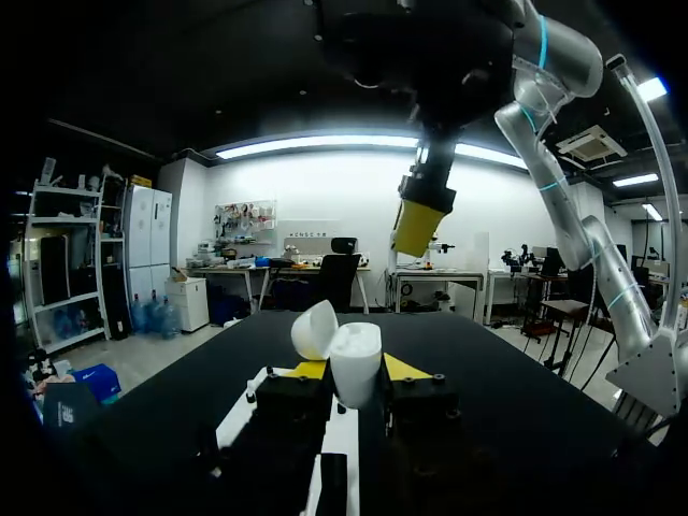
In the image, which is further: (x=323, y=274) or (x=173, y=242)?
(x=173, y=242)

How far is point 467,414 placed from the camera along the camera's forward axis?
0.227 metres

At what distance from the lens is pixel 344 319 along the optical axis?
654 millimetres

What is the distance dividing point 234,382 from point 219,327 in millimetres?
2705

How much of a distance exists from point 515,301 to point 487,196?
1.813 meters

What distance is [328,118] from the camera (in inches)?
103.79

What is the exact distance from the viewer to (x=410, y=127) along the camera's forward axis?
8.635ft

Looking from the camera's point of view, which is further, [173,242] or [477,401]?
[173,242]

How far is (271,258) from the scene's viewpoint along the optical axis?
284.2cm

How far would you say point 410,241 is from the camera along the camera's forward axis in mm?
131

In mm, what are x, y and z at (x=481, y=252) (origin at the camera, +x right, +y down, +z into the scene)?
(1626, -249, 2731)

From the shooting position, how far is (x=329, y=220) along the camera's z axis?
3132 millimetres

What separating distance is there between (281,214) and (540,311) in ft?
14.093

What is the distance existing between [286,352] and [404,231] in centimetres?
38.8

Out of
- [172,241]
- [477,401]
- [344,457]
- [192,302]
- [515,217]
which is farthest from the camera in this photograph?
[515,217]

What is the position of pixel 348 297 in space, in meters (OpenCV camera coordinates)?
(-0.116, 0.284, 2.418)

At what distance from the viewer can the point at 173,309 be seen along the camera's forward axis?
6.308 feet
